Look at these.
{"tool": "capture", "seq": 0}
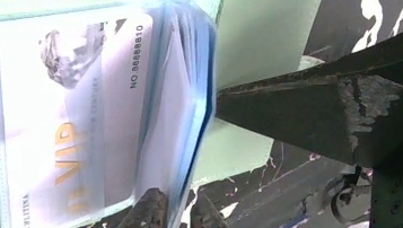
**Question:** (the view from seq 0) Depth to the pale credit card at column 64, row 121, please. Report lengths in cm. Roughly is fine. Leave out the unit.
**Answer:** 17

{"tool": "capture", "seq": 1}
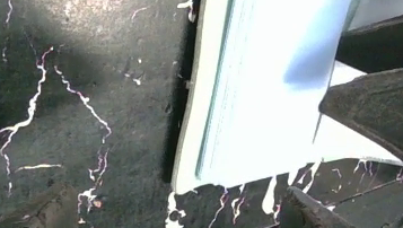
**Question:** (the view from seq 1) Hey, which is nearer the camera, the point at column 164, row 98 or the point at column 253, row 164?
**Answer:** point at column 164, row 98

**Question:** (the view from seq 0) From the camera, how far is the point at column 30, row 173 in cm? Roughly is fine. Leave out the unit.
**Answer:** 18

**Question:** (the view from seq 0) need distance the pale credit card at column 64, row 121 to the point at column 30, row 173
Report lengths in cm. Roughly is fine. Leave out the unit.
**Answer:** 2

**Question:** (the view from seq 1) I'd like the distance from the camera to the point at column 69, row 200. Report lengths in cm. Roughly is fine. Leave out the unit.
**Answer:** 14

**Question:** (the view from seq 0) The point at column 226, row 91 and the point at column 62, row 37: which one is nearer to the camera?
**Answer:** point at column 62, row 37

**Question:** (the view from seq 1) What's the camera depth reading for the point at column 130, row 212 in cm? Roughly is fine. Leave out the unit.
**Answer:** 21

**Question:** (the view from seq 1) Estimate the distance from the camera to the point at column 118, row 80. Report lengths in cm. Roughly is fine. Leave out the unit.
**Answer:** 18

